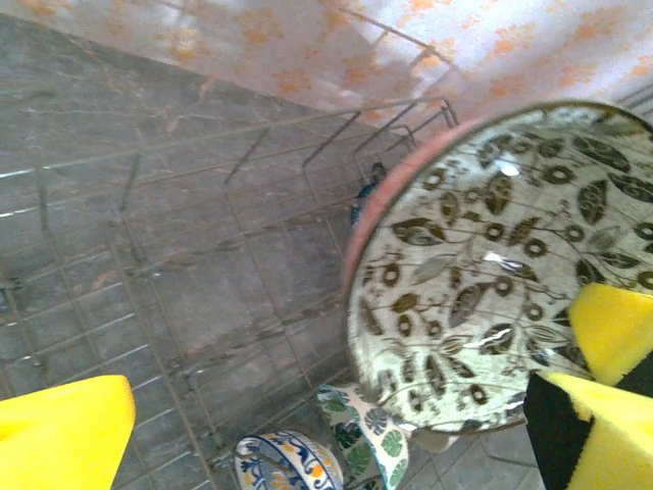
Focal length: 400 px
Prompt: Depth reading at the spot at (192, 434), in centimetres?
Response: about 38.6 cm

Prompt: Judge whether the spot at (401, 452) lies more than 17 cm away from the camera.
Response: yes

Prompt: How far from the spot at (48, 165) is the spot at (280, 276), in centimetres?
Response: about 26.4 cm

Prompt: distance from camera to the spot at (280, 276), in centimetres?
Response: about 48.8 cm

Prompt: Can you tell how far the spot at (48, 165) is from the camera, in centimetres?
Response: about 38.8 cm

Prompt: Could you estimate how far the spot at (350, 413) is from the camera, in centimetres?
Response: about 35.2 cm

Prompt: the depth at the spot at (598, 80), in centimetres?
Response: about 58.1 cm

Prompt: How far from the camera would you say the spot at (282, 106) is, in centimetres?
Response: about 56.4 cm

